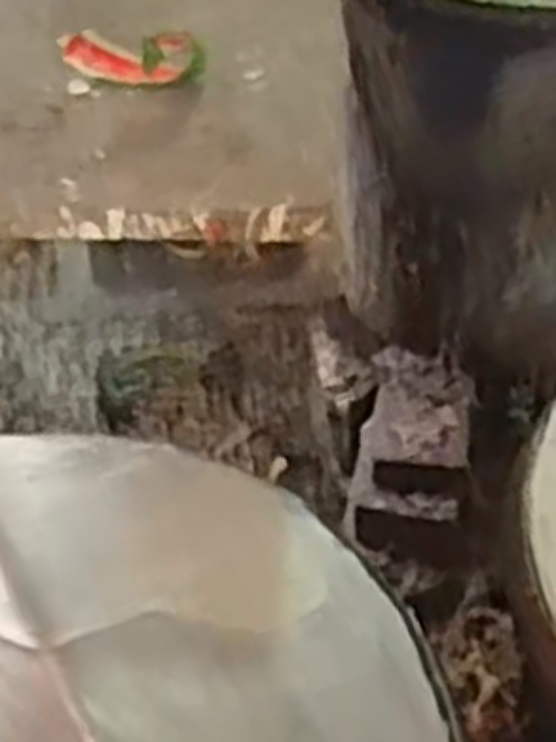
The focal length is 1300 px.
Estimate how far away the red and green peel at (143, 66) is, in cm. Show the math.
Endpoints: (61, 55), (201, 60)
Physical span ≈ 8.3 cm
Apparent span = √((201 − 61)² + (60 − 55)²) = 140 px
Depth = focal length × physical span / apparent span = 1300 × 8.3 / 140 = 77.1 cm
